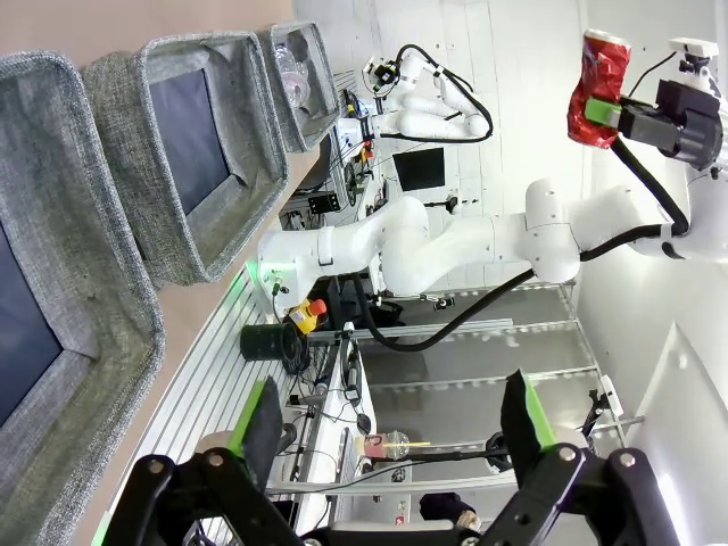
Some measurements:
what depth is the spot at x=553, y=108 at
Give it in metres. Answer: Roughly 3.090 m from the viewpoint.
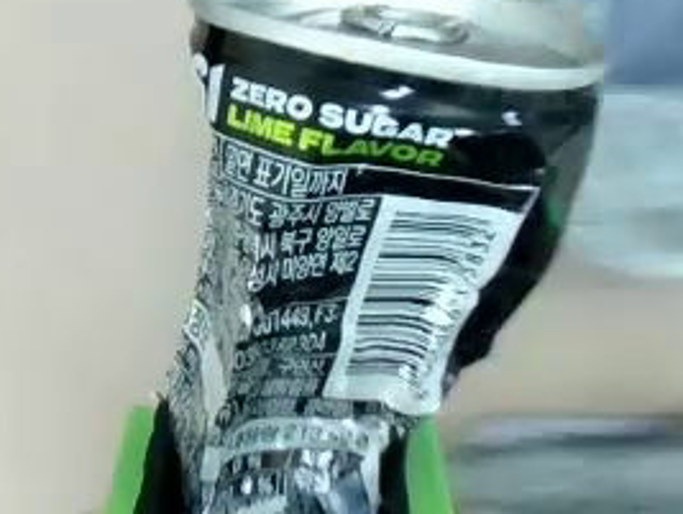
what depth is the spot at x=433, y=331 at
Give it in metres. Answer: Roughly 0.119 m from the viewpoint.
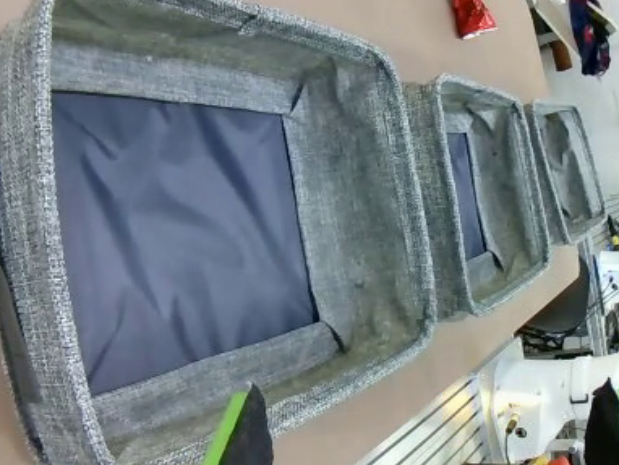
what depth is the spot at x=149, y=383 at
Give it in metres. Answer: Roughly 0.316 m from the viewpoint.
